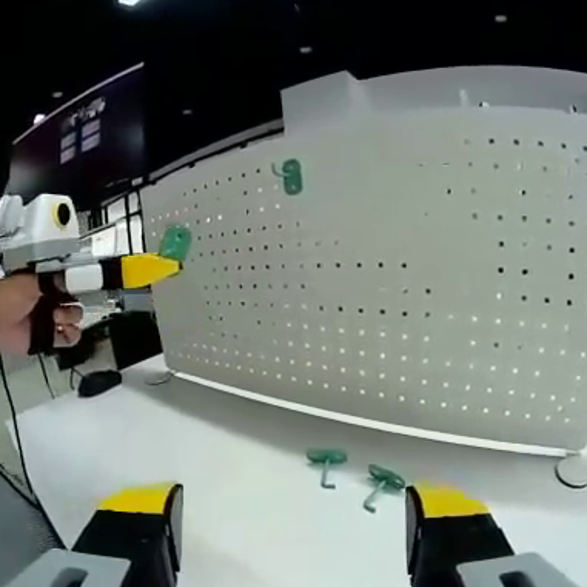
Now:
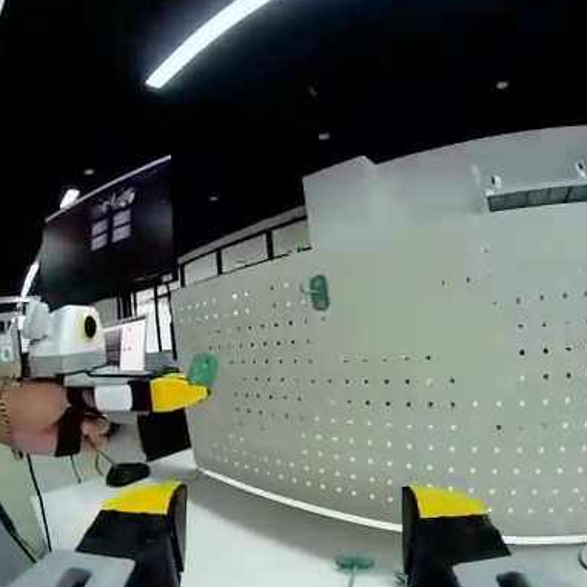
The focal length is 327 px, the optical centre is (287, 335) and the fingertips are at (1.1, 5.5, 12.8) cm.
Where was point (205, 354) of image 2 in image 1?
[177, 228]
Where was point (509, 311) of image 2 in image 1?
[487, 211]
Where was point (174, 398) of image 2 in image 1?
[145, 273]
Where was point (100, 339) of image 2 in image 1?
[74, 228]
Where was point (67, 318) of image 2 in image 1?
[39, 207]
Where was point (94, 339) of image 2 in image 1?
[67, 227]
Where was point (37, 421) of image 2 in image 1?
[11, 316]
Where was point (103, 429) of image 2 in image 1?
[76, 319]
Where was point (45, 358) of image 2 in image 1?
[17, 249]
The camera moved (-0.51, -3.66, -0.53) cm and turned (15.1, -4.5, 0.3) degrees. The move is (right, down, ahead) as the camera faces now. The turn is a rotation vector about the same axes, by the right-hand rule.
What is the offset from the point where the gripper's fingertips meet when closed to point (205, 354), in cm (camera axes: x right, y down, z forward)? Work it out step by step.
In image 1: (177, 228)
Lens distortion: too large to triangulate
Depth by eye ≈ 27.8 cm
Right of the camera ≈ -7.2 cm
Down from the camera ≈ 1.6 cm
Offset = (right, down, depth) - fingertips = (-7.2, 1.6, 27.8) - (1.1, 5.5, 12.8) = (-8.3, -3.9, 15.0) cm
Between the fingers? no
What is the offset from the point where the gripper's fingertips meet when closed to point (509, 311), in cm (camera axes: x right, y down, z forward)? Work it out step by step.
In image 1: (487, 211)
Lens distortion: too large to triangulate
Depth by eye ≈ 26.9 cm
Right of the camera ≈ 21.9 cm
Down from the camera ≈ -2.3 cm
Offset = (right, down, depth) - fingertips = (21.9, -2.3, 26.9) - (1.1, 5.5, 12.8) = (20.8, -7.8, 14.1) cm
Between the fingers? no
